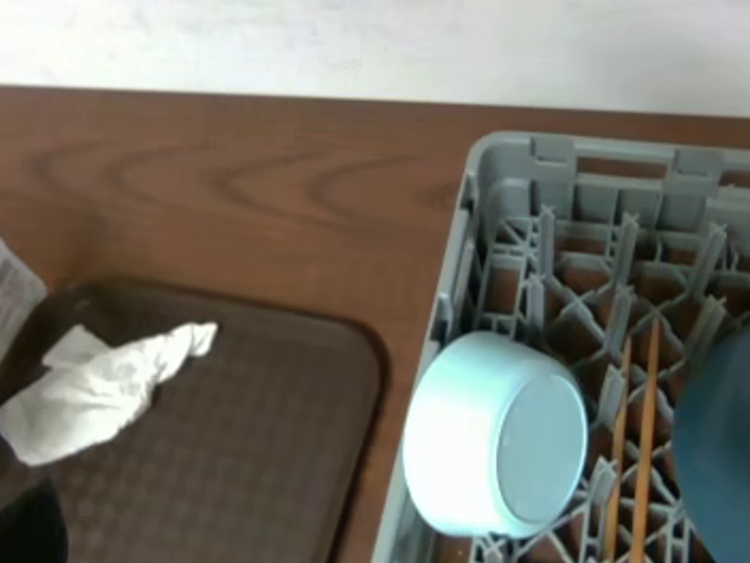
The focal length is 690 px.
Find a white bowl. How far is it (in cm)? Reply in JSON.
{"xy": [495, 436], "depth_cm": 35.2}
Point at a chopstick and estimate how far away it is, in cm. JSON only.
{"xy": [623, 414], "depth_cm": 45.2}
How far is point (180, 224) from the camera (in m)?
0.610
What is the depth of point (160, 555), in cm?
46.4
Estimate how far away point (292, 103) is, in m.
0.667
